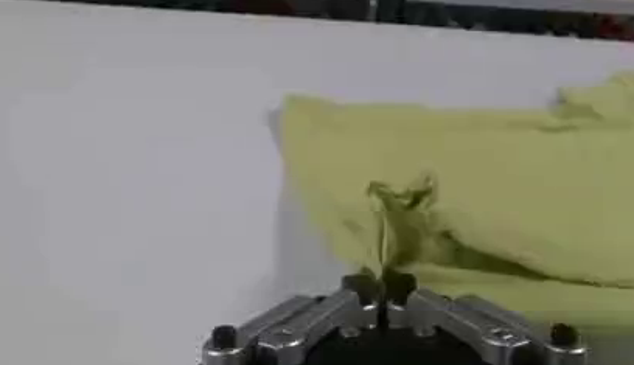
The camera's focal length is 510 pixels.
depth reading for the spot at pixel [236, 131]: 41.0 cm
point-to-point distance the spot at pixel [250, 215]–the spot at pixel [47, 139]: 17.1 cm
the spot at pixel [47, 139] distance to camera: 38.0 cm
